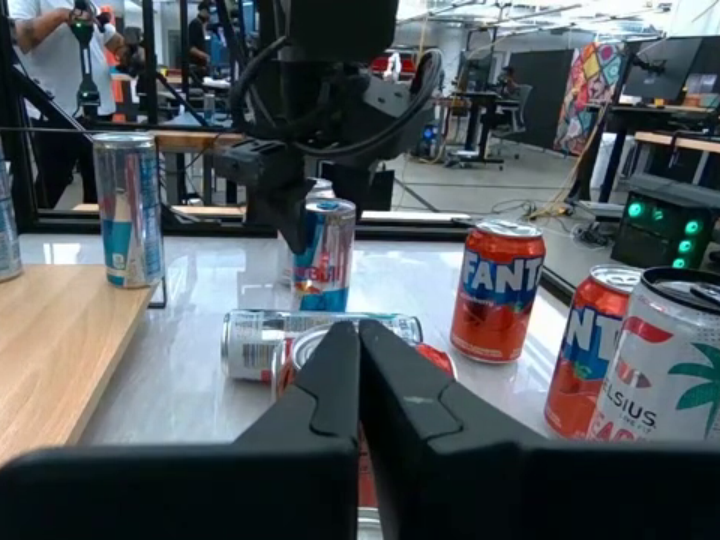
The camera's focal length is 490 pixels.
my fingertips and the red Fanta can at pixel (x=503, y=264): how far apart? about 33.7 centimetres
Tell me how much farther the gripper must advance to line up with the white can at pixel (x=702, y=344). about 7.9 centimetres
Need the left-right offset of the white can at pixel (x=702, y=344) wrt the fingertips. right by 15.1 centimetres
